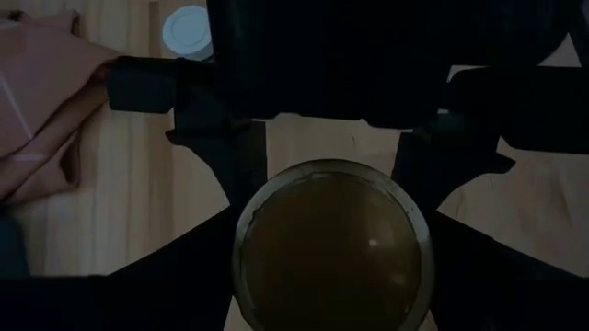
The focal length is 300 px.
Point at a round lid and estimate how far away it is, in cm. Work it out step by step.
Pixel: (334, 262)
Opposite edges: (236, 245), (430, 245)
Size in pixels = 430 - 236 = 194 px
Actual size ≈ 5.2 cm
Distance = focal length × actual size / size in pixels = 300 × 5.2 / 194 = 8.0 cm
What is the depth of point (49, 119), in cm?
32.7
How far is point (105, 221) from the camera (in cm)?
31.9
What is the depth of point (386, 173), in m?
0.304
